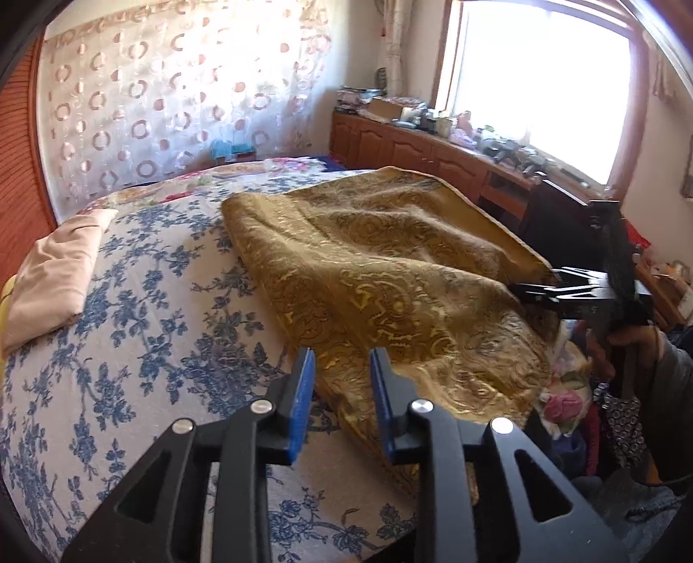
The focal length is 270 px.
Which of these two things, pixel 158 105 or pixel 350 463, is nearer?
pixel 350 463

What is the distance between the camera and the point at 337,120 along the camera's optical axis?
77.42 inches

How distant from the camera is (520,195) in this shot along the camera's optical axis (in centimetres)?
105.4

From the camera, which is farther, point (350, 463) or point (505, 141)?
point (505, 141)

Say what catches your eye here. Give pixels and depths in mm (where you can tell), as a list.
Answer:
- blue-flowered white sheet [130,338]: 168 mm
- beige folded cloth [52,277]
- mustard-gold paisley cloth [390,277]: 184 mm

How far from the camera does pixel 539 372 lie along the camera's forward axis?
0.541 ft

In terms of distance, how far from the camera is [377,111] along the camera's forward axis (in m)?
1.633

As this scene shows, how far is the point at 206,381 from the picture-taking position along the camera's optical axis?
0.160 m

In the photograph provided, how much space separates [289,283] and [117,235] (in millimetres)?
299

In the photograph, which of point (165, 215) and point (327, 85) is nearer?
point (165, 215)

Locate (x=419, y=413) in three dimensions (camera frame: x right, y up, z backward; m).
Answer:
(0.023, -0.038, -0.071)

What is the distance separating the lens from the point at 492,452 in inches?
2.18

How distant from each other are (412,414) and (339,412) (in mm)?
94

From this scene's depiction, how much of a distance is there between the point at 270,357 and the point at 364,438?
0.287ft

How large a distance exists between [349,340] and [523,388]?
0.135m

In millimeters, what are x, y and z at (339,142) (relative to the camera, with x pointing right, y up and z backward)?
(-34, 1254, -2058)

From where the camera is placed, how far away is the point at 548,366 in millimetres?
174

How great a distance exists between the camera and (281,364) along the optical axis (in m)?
0.181
